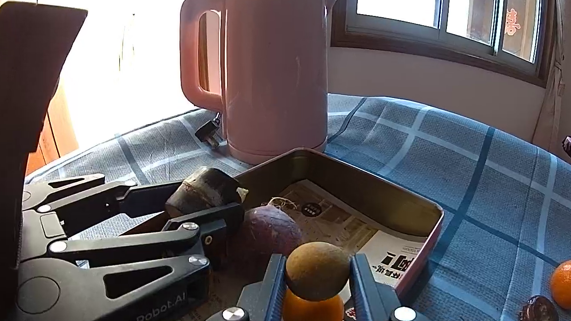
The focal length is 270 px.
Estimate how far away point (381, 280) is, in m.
0.184
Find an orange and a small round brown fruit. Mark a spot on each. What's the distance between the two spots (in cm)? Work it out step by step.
Orange: at (311, 319), depth ~ 12.8 cm
Small round brown fruit: at (318, 267), depth ~ 10.6 cm
Offset in the image plane ~ 3.5 cm
Depth offset = 12.8 - 10.6 = 2.2 cm
Straight-line distance = sqrt(offset in the image plane**2 + depth offset**2) = sqrt(3.5**2 + 2.2**2) = 4.1 cm
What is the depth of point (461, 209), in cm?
26.6
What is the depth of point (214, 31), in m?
0.829
